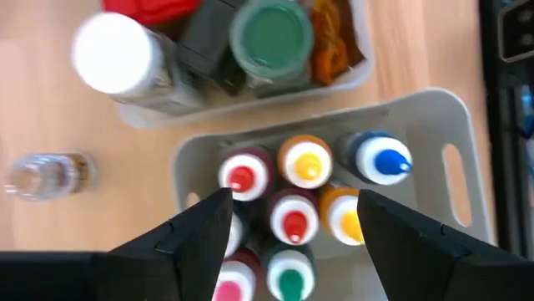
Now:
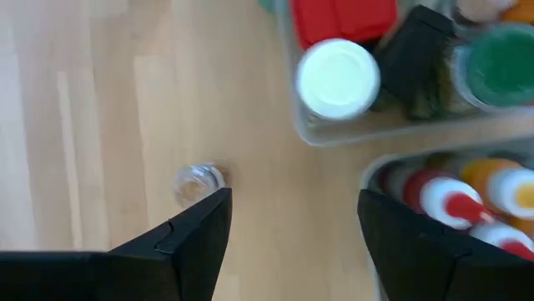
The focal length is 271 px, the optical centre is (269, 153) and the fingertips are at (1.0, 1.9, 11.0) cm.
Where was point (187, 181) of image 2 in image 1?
[18, 169]
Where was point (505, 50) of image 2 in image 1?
[261, 23]
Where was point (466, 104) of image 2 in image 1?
[257, 79]
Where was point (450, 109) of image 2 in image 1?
[250, 85]
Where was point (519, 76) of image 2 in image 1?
[282, 50]
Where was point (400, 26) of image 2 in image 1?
[202, 3]
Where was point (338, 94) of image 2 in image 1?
[115, 67]
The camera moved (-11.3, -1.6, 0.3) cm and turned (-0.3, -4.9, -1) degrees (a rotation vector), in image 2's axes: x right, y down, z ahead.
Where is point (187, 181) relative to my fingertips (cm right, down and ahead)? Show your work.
Match in image 1: (18, 169)
Lens distortion: small
Corrected for the turn = (18, 169) rotated by (0.3, 4.9, 1) degrees = (58, 163)
Parallax in x = 58 - 187 = -129 px
Pixels from centre = 58 - 269 = -211 px
Depth = (focal length · move right - pixels from centre · move ahead) / parallax = (271 · (-11.3) - (-211) · 0.3) / (-129) = (-3062.3 - (-63.3)) / (-129) = -2999 / (-129) = 23.2 cm
Right of the camera = (x - centre x) · depth / focal length = (187 - 269) · 23.2 / 271 = -7.0 cm
Down from the camera = (y - centre y) · depth / focal length = (181 - 153) · 23.2 / 271 = 2.4 cm
Offset = (right, down, depth) - fingertips = (-7.0, 2.4, 23.2) - (1.0, 1.9, 11.0) = (-8.0, 0.5, 12.2) cm
Between the fingers? no
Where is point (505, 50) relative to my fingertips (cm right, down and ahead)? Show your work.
Match in image 1: (261, 23)
Lens distortion: small
Corrected for the turn = (261, 23) rotated by (0.3, 4.9, 1) degrees = (286, 21)
Parallax in x = 286 - 505 = -219 px
Pixels from centre = 286 - 269 = 17 px
Depth = (focal length · move right - pixels from centre · move ahead) / parallax = (271 · (-11.3) - 17 · 0.3) / (-219) = (-3062.3 - 5.1) / (-219) = -3067.4 / (-219) = 14.0 cm
Right of the camera = (x - centre x) · depth / focal length = (505 - 269) · 14.0 / 271 = 12.2 cm
Down from the camera = (y - centre y) · depth / focal length = (50 - 153) · 14.0 / 271 = -5.3 cm
Offset = (right, down, depth) - fingertips = (12.2, -5.3, 14.0) - (1.0, 1.9, 11.0) = (11.2, -7.2, 3.0) cm
Between the fingers? no
